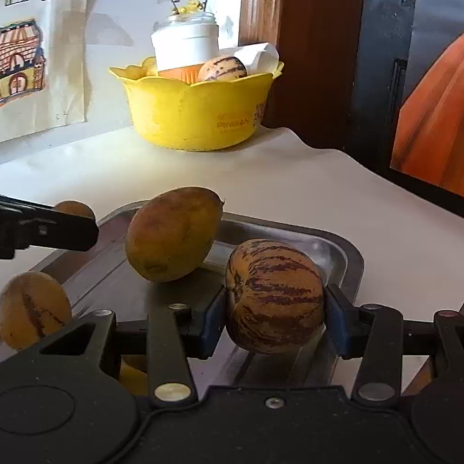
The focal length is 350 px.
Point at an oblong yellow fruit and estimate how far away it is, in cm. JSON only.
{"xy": [172, 233], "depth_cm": 19.0}
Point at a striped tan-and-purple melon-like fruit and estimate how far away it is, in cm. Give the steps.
Position in the image: (275, 285)
Endpoints: (229, 296), (323, 296)
Apparent size = 323 − 229 = 94 px
Physical size ≈ 3.4 cm
Distance from the camera = focal length × physical size ÷ apparent size = 350 × 3.4 ÷ 94 = 12.7 cm
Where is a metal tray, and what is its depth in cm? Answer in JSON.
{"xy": [99, 279], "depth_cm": 20.9}
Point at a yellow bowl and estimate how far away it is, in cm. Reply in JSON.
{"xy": [205, 115], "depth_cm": 35.3}
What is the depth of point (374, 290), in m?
0.226
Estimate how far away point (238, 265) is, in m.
0.132
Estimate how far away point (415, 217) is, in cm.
31.3
